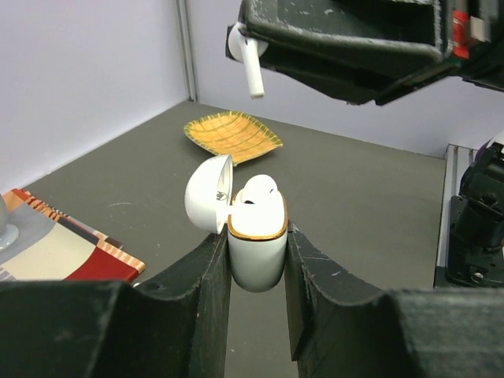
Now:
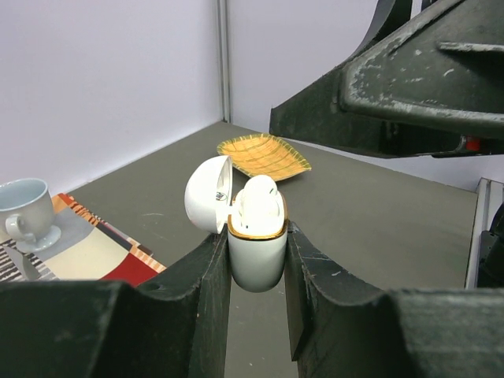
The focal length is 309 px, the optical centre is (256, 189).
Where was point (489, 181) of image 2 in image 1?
[456, 147]
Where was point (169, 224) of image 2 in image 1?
[138, 213]
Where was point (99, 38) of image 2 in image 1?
[39, 12]
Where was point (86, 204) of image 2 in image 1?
[45, 198]
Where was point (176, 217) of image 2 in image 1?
[144, 205]
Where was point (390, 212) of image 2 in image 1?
[364, 184]
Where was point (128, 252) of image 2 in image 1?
[95, 246]
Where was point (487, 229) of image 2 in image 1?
[456, 194]
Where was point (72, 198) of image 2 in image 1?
[28, 192]
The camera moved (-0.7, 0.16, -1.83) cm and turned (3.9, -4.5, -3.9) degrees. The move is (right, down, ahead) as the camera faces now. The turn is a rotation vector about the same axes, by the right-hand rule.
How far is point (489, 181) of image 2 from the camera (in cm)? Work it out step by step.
In image 1: (456, 147)
Lens distortion: small
Without the rotation = (456, 147) rotated by (-3.9, 4.5, 3.9) degrees = (493, 182)
Disparity in x = 493 - 489 = 4 px, too small to triangulate
Depth by eye ≈ 67.9 cm
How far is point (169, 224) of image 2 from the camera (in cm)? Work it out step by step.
In image 1: (138, 213)
Lens distortion: small
Without the rotation = (138, 213) rotated by (-3.9, 4.5, 3.9) degrees = (162, 226)
Disparity in x = 162 - 169 = -7 px, too small to triangulate
Depth by eye ≈ 55.0 cm
